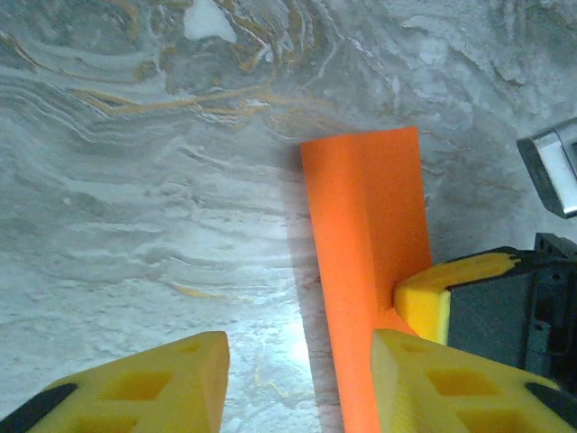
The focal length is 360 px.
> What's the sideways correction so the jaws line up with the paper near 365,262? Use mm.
37 to the right
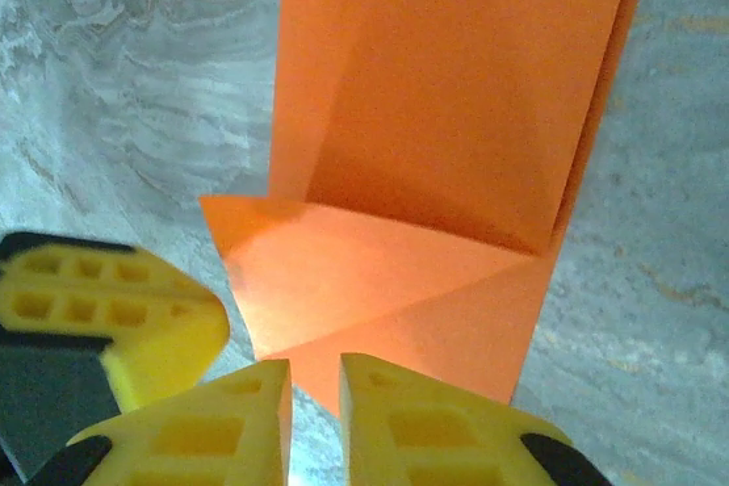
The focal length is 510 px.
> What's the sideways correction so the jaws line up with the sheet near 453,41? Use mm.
34 to the right
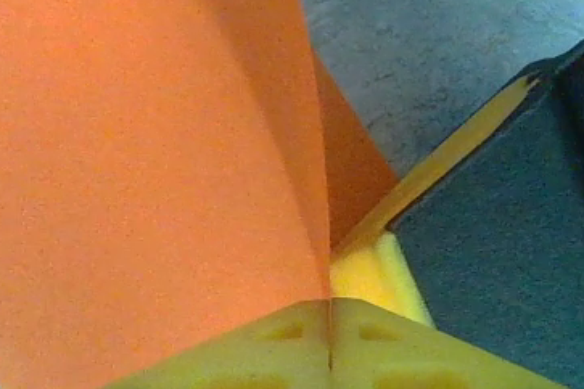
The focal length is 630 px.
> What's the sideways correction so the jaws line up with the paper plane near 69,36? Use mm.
52 to the left
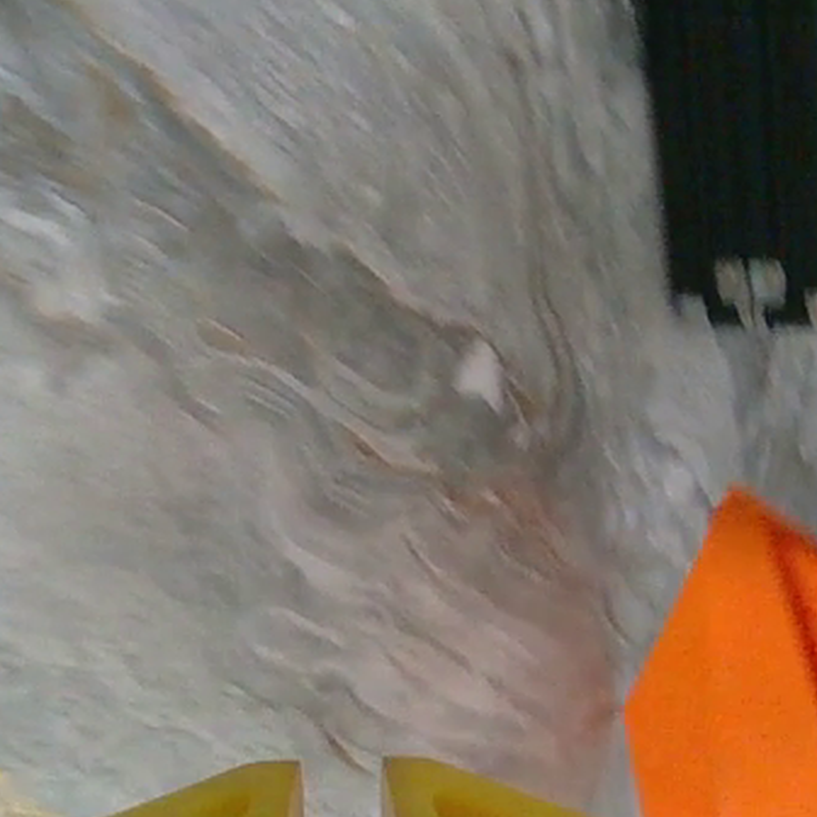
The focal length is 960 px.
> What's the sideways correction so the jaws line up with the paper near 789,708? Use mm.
128 to the right
